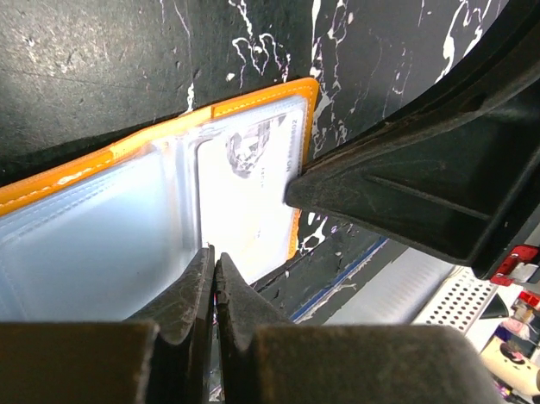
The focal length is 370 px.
Across the image, toward the white credit card, which way does the card holder seen at (x=62, y=249) need to go? Left or right?
Right.
In the wrist camera image, which vertical direction is the card holder seen at (x=62, y=249) from the white credit card? Reply with down or up.
Down.
fingertips short of the white credit card after moving the gripper 0.045m forward? Reply YES or NO.
NO.
